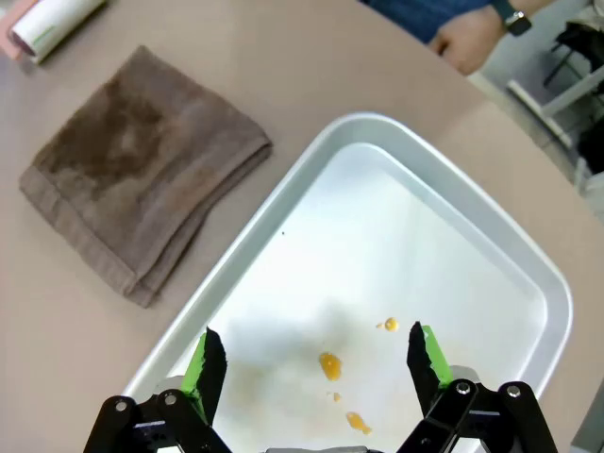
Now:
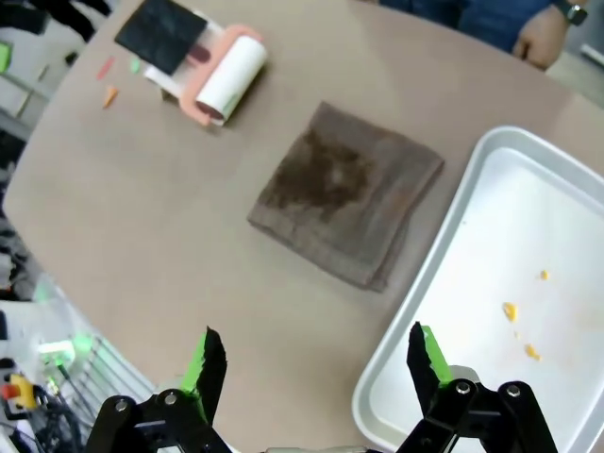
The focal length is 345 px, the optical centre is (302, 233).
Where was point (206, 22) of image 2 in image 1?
out of view
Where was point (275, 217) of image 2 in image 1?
[40, 183]
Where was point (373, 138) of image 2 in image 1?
[186, 98]
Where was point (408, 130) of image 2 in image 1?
[239, 97]
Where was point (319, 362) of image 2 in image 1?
[73, 381]
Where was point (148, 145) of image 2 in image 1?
out of view
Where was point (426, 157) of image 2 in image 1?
[247, 134]
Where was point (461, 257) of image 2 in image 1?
[269, 280]
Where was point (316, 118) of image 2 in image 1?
[128, 64]
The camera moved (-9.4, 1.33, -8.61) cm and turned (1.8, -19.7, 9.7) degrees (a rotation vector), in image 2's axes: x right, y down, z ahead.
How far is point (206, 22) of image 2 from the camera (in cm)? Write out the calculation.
Same point in image 1: out of view, so can't triangulate
Depth by eye ≈ 34.7 cm
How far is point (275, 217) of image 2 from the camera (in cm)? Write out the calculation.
Same point in image 1: (40, 183)
Lens distortion: too large to triangulate
Depth by eye ≈ 35.6 cm
